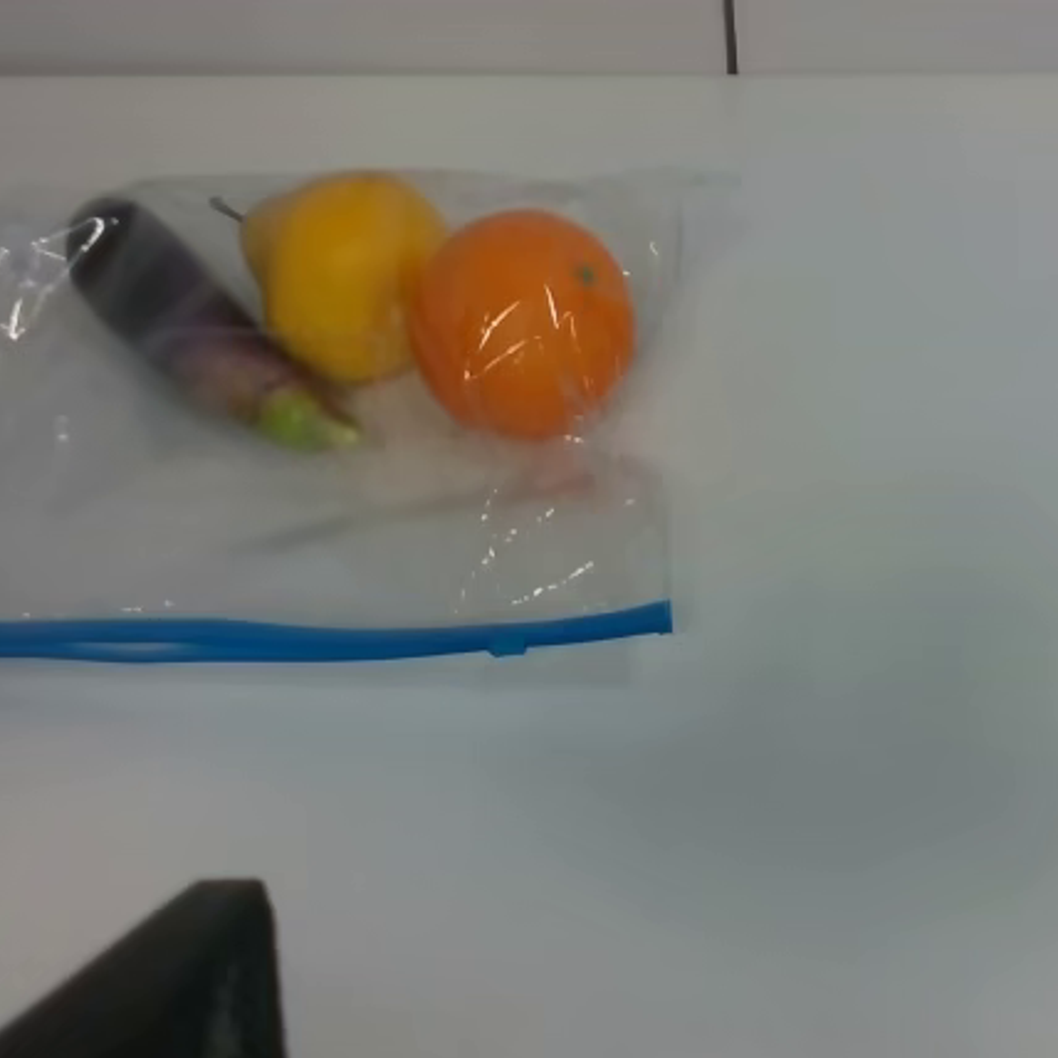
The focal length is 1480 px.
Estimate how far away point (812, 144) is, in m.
0.627
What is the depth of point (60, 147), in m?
0.645
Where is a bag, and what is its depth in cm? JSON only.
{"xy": [297, 433], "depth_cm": 52.5}
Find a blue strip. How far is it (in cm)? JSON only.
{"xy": [112, 641], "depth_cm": 46.7}
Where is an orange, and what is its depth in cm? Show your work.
Location: (522, 315)
Edges: (409, 323), (634, 323)
Size in pixels = 634 - 409 = 225 px
Real size ≈ 7.6 cm
Depth = focal length * real size / size in pixels = 1480 * 7.6 / 225 = 50.0 cm
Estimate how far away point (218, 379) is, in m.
0.530
